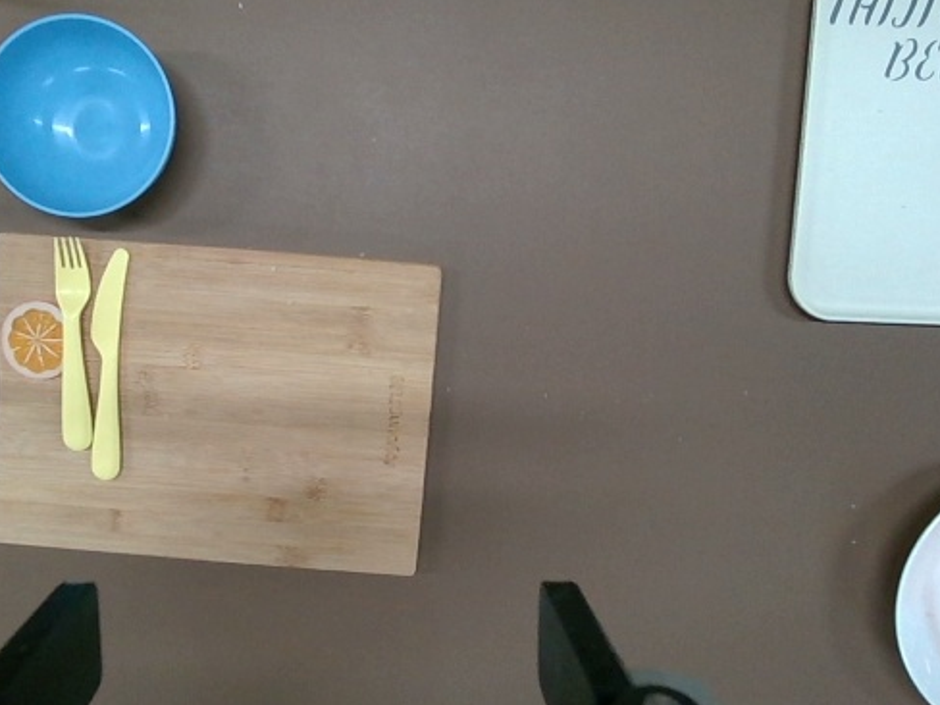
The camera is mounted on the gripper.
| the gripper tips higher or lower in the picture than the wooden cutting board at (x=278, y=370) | Lower. |
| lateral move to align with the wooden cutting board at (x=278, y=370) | Left: 0.057 m. |
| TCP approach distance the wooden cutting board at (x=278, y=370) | 0.392 m. |
